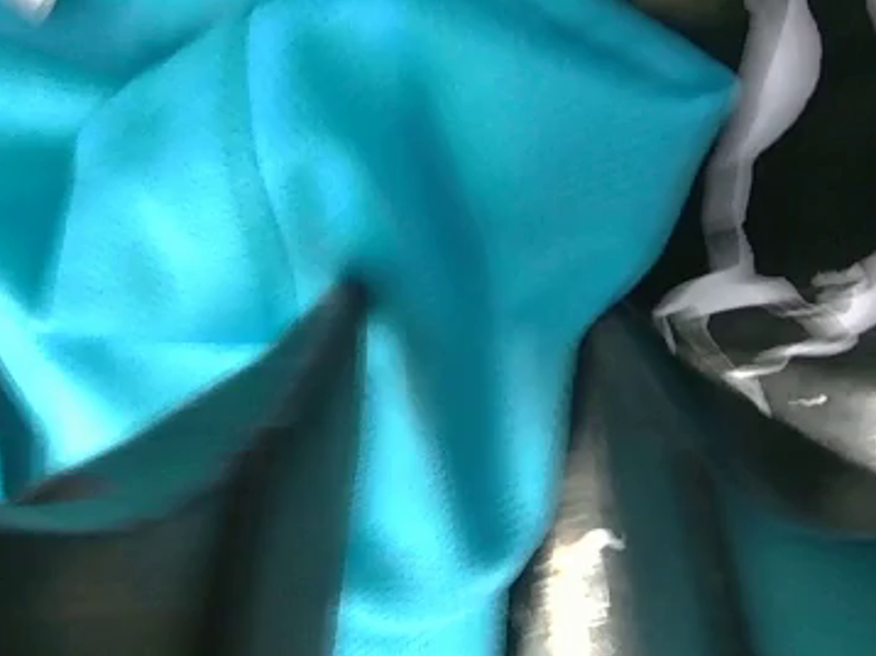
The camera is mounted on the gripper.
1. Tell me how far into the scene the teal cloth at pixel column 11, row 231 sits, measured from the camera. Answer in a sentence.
That's 0.158 metres.
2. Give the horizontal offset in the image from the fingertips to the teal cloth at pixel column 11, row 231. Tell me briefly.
From here, 0.077 metres to the left.
